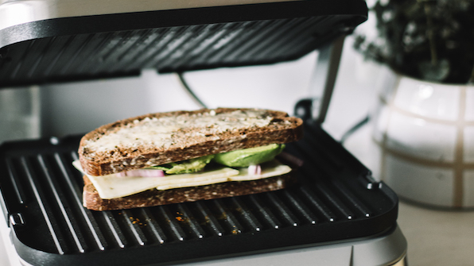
Prompt: Guess the length of the sandwich @ <185, 157>.
Response: ~17.3cm.

Prompt: The cheese slice @ <176, 180> vs the whole grain bread @ <182, 138>: which is larger in real life?
Response: The whole grain bread.

